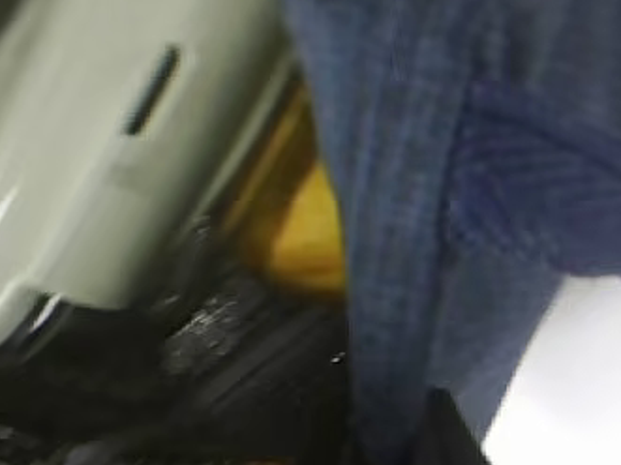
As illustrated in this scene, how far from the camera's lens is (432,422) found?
10.4 centimetres

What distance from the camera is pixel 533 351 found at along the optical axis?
28.0 centimetres

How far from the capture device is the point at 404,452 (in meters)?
0.099

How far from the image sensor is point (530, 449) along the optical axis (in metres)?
0.280

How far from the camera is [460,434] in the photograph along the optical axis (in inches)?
3.96
